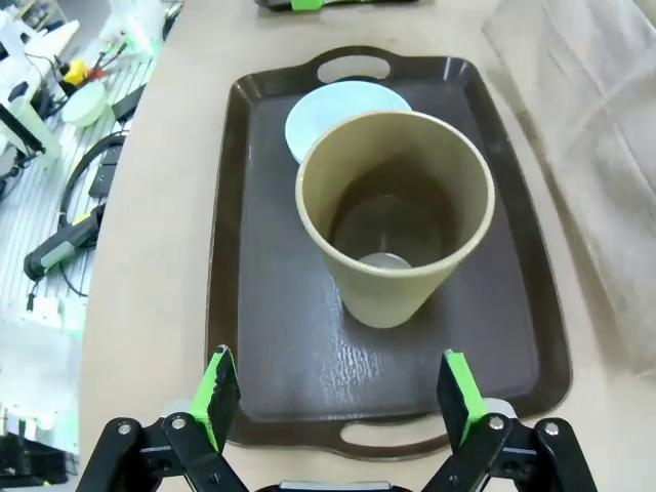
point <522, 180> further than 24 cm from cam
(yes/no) yes
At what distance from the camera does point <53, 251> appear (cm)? roughly 48 cm
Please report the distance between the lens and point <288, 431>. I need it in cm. roughly 26 cm
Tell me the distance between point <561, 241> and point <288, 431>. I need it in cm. roughly 29 cm
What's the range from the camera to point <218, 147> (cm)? roughly 39 cm
